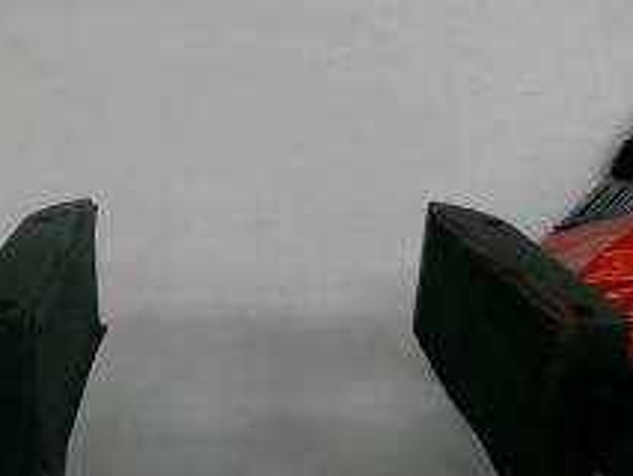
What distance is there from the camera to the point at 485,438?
0.091 metres

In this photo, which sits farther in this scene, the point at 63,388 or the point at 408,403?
the point at 408,403

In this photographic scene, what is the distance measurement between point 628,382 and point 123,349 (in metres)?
0.082

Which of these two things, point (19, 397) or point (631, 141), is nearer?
point (19, 397)

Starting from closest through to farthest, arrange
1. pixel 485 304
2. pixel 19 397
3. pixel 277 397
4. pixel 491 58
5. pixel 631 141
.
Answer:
pixel 19 397
pixel 485 304
pixel 277 397
pixel 631 141
pixel 491 58

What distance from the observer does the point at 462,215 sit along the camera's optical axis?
0.329 ft

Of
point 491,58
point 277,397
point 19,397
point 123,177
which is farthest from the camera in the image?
point 491,58

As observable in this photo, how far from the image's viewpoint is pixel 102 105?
15.8 cm

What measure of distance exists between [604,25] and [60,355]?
0.691ft

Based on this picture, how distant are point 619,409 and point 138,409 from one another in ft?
0.247

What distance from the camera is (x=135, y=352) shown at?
0.121 metres

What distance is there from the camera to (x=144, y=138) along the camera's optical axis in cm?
15.4

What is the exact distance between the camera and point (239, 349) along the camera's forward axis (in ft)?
0.413

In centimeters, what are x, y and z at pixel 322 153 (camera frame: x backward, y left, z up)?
(-16.3, -0.1, 2.1)

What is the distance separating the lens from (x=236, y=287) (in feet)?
0.441

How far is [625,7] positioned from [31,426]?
23.4 cm

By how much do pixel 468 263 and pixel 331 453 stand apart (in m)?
0.046

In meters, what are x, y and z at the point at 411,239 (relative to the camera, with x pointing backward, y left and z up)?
(-0.152, -0.021, 0.000)

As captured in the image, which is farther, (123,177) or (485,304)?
(123,177)

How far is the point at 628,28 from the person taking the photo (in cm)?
22.5

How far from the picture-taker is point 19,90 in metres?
0.156

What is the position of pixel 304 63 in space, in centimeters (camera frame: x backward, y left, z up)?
(-18.4, 0.4, 4.9)

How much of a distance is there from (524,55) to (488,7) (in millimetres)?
24
